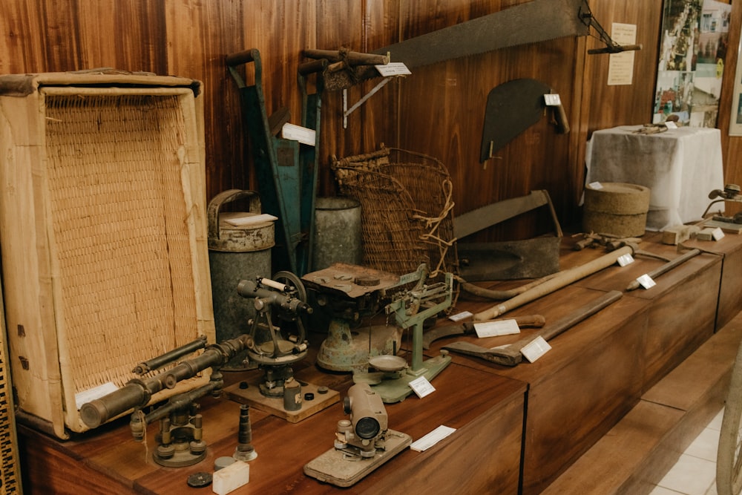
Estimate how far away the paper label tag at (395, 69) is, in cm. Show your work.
Endpoints: (376, 70), (408, 68)
Actual size: about 11.4 cm
Size in pixels = sqrt((408 - 376)^2 + (70 - 68)^2) = 32 px
Focal length: about 710 px
Depth = focal length * actual size / size in pixels = 710 * 11.4 / 32 = 252.9 cm
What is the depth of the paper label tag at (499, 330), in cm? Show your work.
Endpoints: (475, 331), (518, 325)
Actual size: about 16.4 cm
Size in pixels = sqrt((518 - 475)^2 + (331 - 325)^2) = 43 px
Depth = focal length * actual size / size in pixels = 710 * 16.4 / 43 = 270.8 cm
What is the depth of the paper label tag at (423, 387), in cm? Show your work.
Endpoints: (415, 379), (428, 395)
Actual size: about 6.3 cm
Size in pixels = sqrt((428 - 415)^2 + (395 - 379)^2) = 21 px
Depth = focal length * actual size / size in pixels = 710 * 6.3 / 21 = 213.0 cm
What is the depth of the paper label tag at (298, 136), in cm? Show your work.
Endpoints: (281, 129), (316, 139)
Actual size: about 12.8 cm
Size in pixels = sqrt((316 - 281)^2 + (139 - 129)^2) = 36 px
Depth = focal length * actual size / size in pixels = 710 * 12.8 / 36 = 252.4 cm
